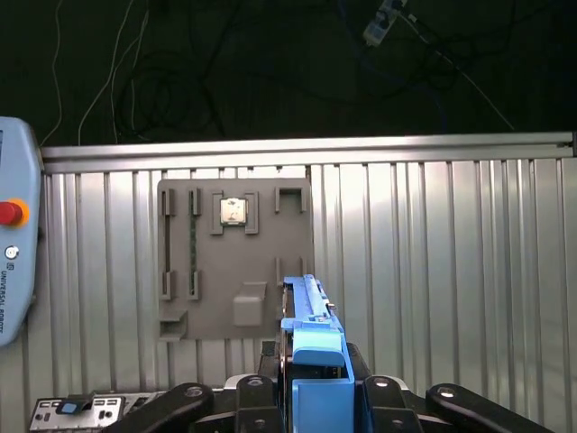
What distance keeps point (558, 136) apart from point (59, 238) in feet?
2.36

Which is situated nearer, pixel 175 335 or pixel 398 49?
pixel 175 335

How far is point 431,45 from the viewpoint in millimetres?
1340

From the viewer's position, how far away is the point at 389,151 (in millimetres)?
499

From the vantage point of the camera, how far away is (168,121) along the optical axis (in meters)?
1.33

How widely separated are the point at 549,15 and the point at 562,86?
27.2 cm

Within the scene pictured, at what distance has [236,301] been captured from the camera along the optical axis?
0.35 metres

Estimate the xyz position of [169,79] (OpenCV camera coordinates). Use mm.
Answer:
(-448, -530, 1328)

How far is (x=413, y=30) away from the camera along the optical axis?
1336 mm

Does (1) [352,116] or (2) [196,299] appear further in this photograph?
(1) [352,116]

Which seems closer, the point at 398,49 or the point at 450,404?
the point at 450,404

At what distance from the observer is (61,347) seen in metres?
0.49

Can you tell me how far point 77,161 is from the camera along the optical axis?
49.1cm

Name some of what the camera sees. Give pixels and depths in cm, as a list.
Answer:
- disk (305, 312): 16.6 cm
- ribbed table (433, 271): 50.0 cm

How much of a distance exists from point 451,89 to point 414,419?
1495mm

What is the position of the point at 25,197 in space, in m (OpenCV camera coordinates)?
(-0.338, -0.031, 0.453)

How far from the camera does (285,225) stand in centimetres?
48.6

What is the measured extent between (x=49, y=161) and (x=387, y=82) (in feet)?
3.90
